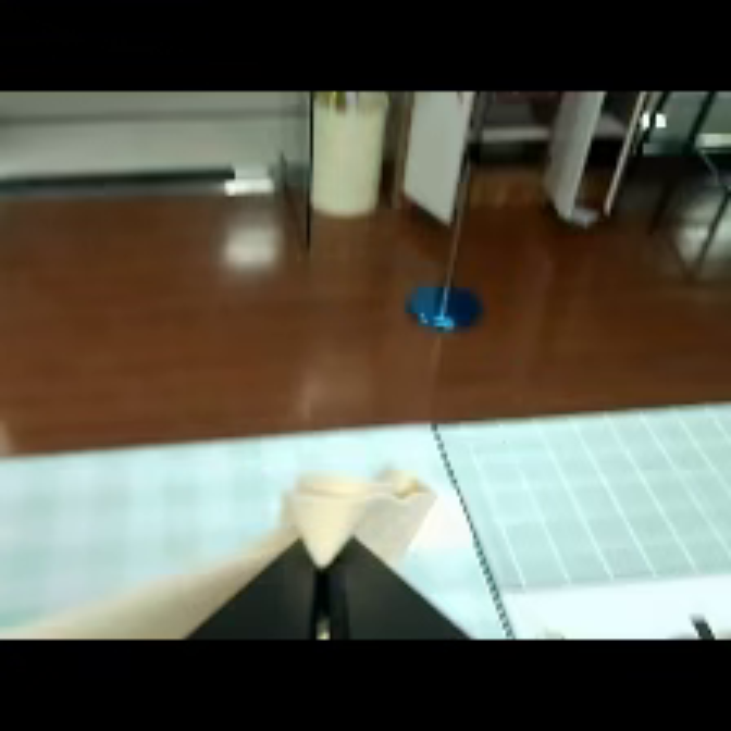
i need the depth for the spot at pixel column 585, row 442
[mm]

941 mm

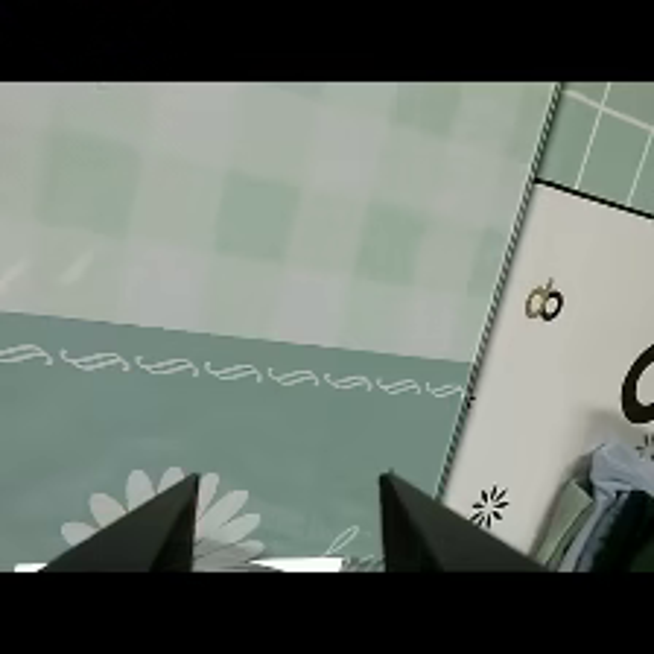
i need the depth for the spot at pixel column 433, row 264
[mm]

410 mm

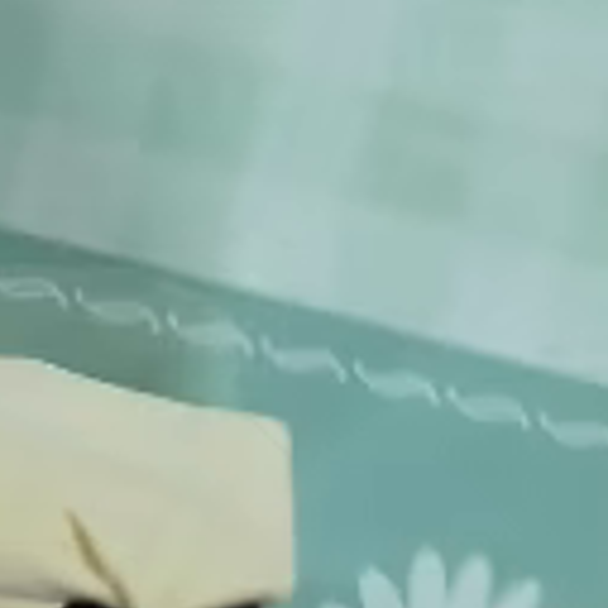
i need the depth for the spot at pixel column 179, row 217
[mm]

412 mm

